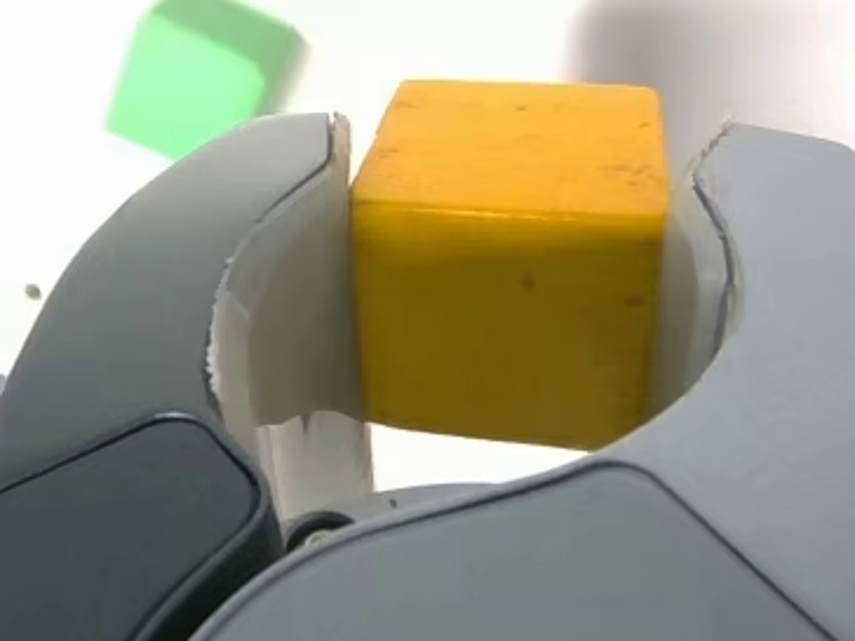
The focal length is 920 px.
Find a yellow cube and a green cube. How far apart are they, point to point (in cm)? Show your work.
Yellow cube: pixel (510, 203), depth ≈ 10.3 cm
Green cube: pixel (212, 62), depth ≈ 24.7 cm
Difference across the image ≈ 6.8 cm
Depth difference = 24.7 − 10.3 = 14.4 cm
Distance = √(difference across the image² + depth difference²) = √(6.8² + 14.4²) = 15.9 cm
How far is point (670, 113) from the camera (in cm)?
27.3
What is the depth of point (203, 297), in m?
0.086
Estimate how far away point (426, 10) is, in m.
0.270
